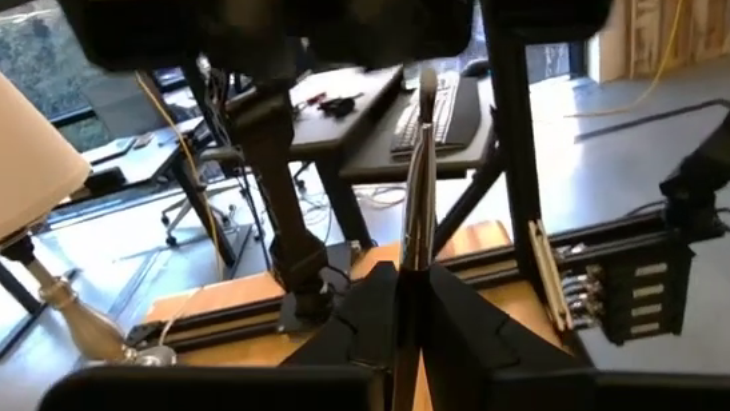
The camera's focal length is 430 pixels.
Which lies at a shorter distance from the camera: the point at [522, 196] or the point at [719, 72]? The closer one is the point at [522, 196].
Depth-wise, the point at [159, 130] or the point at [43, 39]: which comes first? The point at [159, 130], by the look of it.
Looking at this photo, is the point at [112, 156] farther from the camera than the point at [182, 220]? No.
